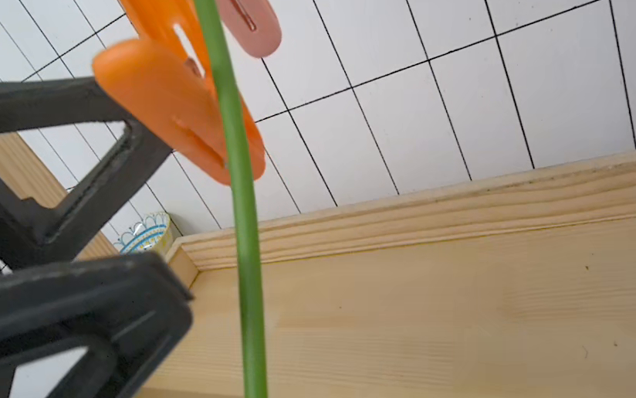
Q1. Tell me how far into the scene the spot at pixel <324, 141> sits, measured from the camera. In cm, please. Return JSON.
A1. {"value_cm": 58.0}

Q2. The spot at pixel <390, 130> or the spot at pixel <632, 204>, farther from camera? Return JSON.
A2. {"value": "spot at pixel <390, 130>"}

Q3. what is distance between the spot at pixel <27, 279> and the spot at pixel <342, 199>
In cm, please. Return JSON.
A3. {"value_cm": 55.6}

